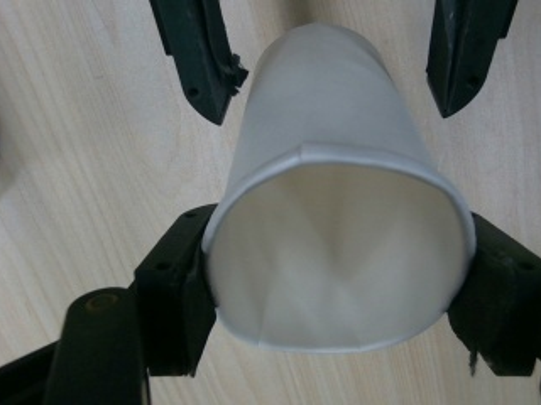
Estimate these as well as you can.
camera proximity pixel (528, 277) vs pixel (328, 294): pixel (528, 277)
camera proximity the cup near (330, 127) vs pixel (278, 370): the cup near (330, 127)
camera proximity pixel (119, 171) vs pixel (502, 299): pixel (502, 299)
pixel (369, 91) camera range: 7 cm
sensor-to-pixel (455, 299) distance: 8 cm
